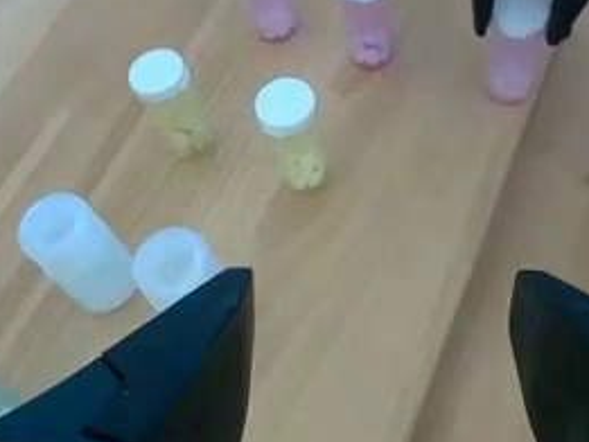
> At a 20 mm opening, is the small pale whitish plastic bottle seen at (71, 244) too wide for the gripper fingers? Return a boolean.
true
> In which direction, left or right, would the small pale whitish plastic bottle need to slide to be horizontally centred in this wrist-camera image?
right
